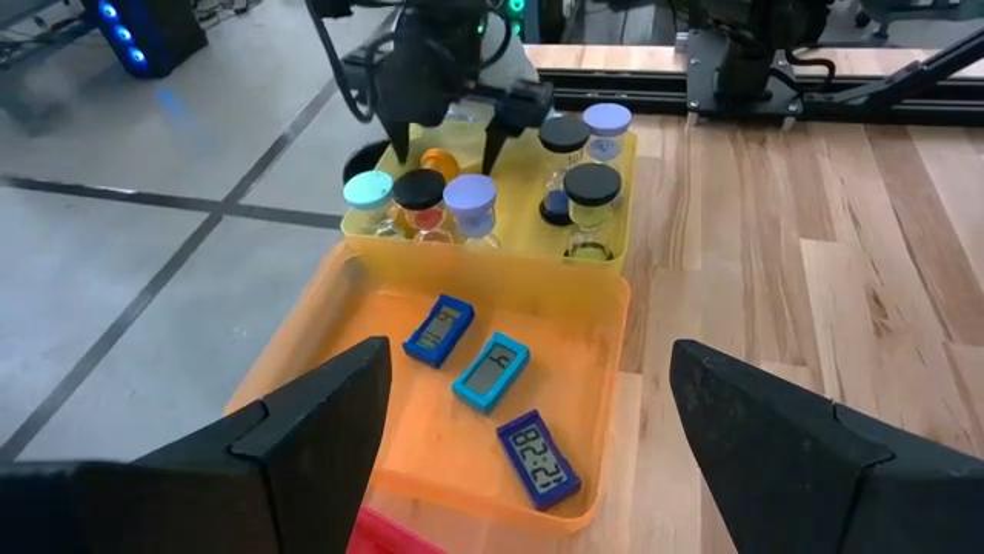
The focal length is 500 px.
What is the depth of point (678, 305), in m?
0.436
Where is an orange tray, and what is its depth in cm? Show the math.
Position in the image: (545, 300)
Endpoints: (406, 495), (445, 246)
Span in the image = √((445 − 406)² + (495 − 246)²) = 252 px
True span ≈ 19.7 cm
Distance from the camera = focal length × true span / span in the image = 500 × 19.7 / 252 = 39.1 cm
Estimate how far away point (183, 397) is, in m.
1.441
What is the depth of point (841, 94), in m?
0.573
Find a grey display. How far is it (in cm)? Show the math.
Position in the image: (438, 325)
Endpoints: (424, 347), (451, 307)
Span in the image = √((451 − 424)² + (347 − 307)²) = 48 px
True span ≈ 4.2 cm
Distance from the camera = focal length × true span / span in the image = 500 × 4.2 / 48 = 43.8 cm
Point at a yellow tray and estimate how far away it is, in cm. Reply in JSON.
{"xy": [531, 237], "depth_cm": 50.9}
